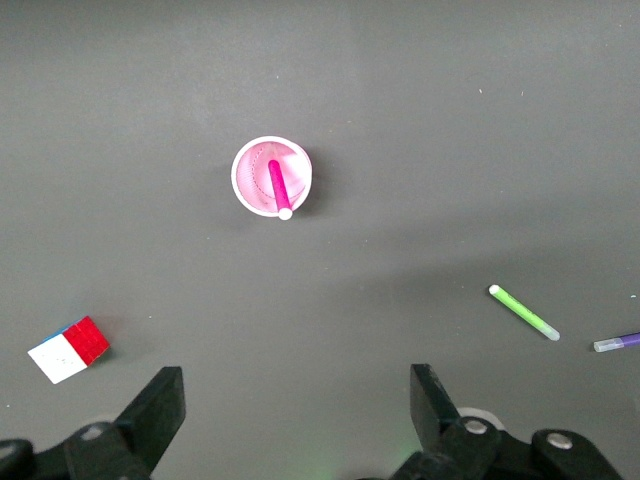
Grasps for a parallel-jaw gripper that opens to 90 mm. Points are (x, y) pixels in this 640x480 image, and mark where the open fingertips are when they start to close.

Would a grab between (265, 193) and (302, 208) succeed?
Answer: No

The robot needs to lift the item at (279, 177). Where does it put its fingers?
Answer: [[270, 198], [290, 188]]

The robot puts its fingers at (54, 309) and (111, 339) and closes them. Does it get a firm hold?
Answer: No

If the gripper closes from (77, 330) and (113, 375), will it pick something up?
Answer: No

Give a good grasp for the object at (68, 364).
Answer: [[42, 334], [98, 363]]

